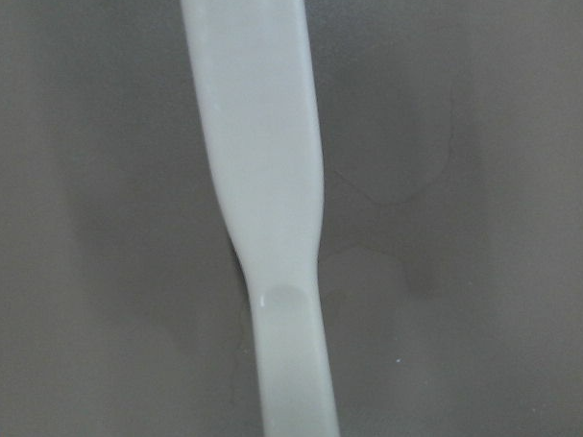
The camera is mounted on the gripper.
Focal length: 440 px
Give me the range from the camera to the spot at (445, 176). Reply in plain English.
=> Looks like 0.203 m.
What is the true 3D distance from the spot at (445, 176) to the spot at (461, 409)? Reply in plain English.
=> 0.113 m or so.
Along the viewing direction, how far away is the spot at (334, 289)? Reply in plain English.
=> I'd estimate 0.208 m.
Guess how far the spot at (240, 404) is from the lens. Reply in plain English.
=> It's roughly 0.213 m from the lens.
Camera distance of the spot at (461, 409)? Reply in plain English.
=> 0.215 m or so.
